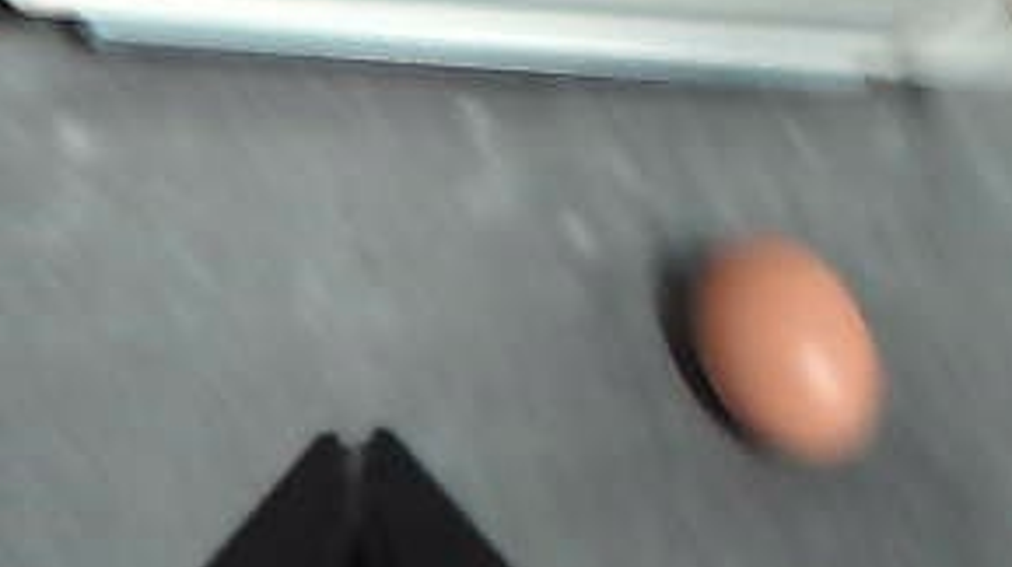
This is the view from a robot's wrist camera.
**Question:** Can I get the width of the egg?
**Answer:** About 44 millimeters

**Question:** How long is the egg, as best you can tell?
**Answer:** About 63 millimeters

